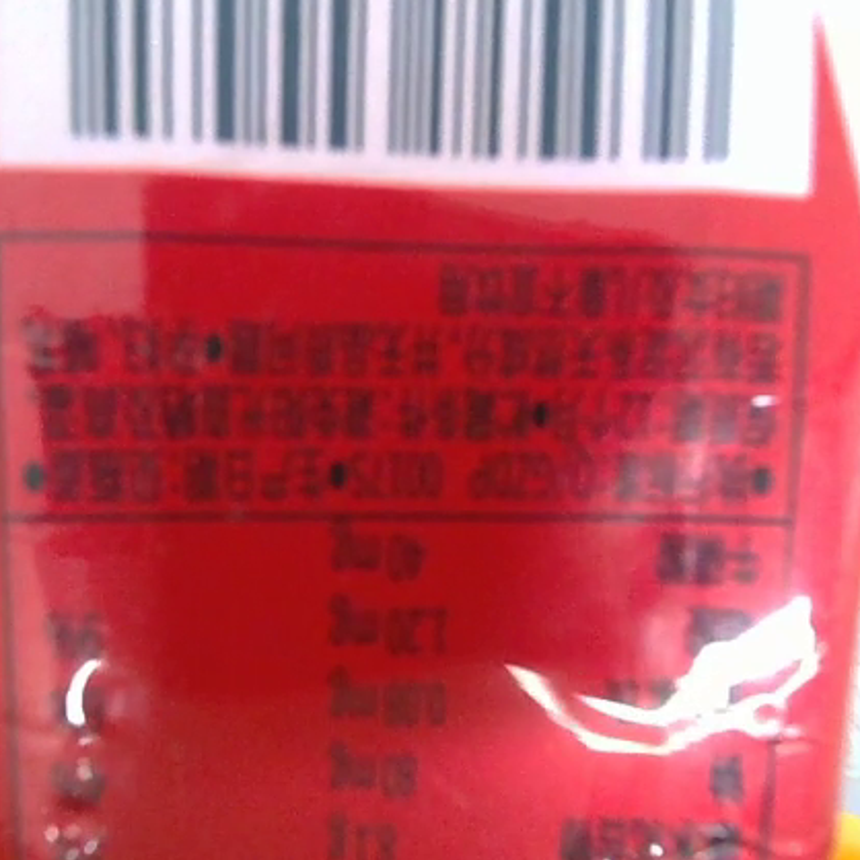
Aligning the fingers with the red-labelled bottle located at (369, 620), as seen in the wrist camera, takes a vertical move of 4 centimetres up.
